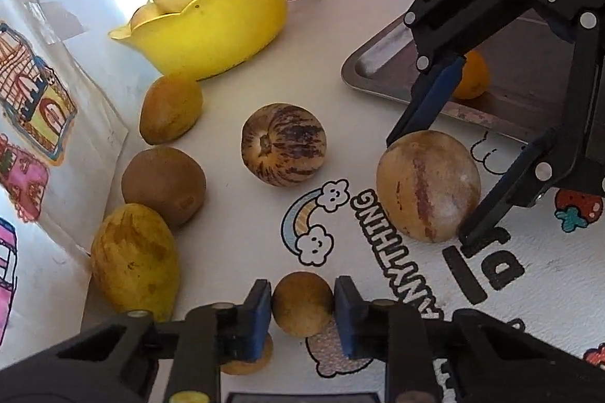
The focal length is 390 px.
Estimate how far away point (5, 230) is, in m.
0.149
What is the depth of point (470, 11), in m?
0.149
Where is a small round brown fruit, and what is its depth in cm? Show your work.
Location: (301, 302)
Opposite edges: (302, 271), (302, 338)
Apparent span = 338 - 271 = 67 px
Real span ≈ 2.8 cm
Distance from the camera = focal length × real span / apparent span = 390 × 2.8 / 67 = 16.3 cm
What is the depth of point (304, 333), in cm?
15.1
